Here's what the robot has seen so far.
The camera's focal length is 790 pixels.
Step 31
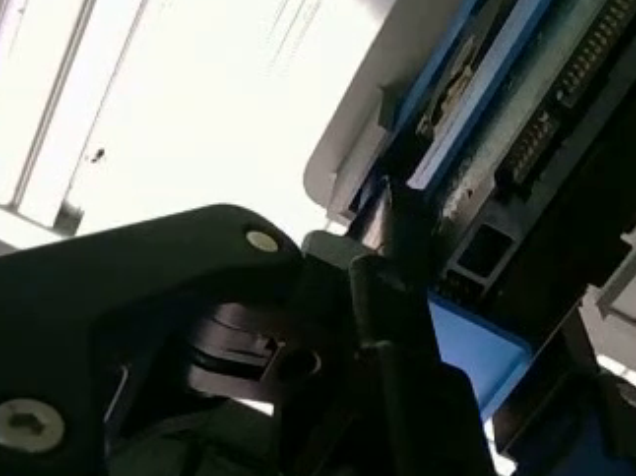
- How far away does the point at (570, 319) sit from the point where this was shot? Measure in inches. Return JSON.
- {"value_in": 5.3}
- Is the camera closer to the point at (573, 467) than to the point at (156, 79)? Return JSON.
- {"value": true}
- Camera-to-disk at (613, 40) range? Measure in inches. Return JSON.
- {"value_in": 4.3}
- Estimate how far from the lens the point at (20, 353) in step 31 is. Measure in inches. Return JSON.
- {"value_in": 3.0}
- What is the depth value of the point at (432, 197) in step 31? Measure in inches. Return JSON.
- {"value_in": 5.8}
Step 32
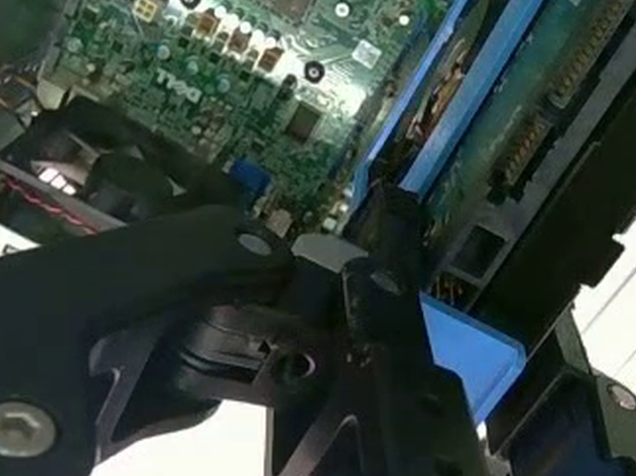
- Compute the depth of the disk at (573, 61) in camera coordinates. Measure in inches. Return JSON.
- {"value_in": 4.5}
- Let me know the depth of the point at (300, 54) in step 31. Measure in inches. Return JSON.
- {"value_in": 10.5}
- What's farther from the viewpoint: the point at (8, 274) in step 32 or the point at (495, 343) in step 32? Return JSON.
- {"value": "point at (495, 343) in step 32"}
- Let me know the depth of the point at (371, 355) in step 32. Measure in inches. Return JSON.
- {"value_in": 3.6}
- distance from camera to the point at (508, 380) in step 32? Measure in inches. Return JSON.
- {"value_in": 4.7}
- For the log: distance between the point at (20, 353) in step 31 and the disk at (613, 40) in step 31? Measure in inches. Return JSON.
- {"value_in": 3.4}
